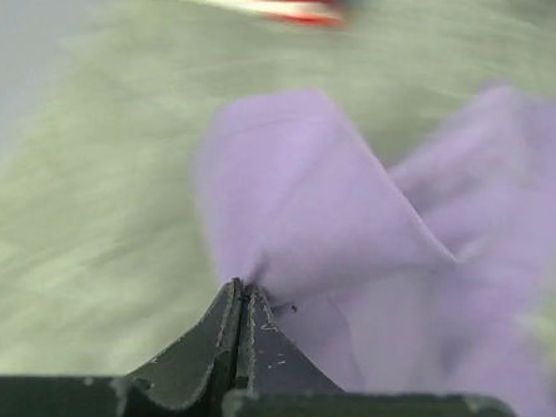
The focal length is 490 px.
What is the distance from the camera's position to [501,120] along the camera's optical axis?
1.367ft

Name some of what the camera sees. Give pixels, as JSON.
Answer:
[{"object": "cloth", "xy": [304, 203]}]

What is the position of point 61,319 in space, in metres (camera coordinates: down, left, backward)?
(0.087, 0.168, -0.371)

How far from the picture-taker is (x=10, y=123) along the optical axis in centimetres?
43.1

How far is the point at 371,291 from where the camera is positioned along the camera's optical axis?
0.359m

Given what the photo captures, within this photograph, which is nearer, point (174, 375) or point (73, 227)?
point (174, 375)

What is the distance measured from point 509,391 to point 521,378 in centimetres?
1.3

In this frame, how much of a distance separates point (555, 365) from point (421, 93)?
0.242 m

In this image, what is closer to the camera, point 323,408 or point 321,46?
point 323,408

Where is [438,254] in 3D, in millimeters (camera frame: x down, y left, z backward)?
(33, -114, -350)

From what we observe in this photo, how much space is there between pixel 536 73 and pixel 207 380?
1.500 ft

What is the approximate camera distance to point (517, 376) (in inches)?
13.15

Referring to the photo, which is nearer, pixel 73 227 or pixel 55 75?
pixel 73 227

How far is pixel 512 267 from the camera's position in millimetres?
367

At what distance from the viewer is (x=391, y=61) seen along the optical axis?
1.491ft

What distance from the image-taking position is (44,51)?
1.447 ft

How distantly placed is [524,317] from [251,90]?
0.954 feet

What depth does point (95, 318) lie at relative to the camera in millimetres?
370
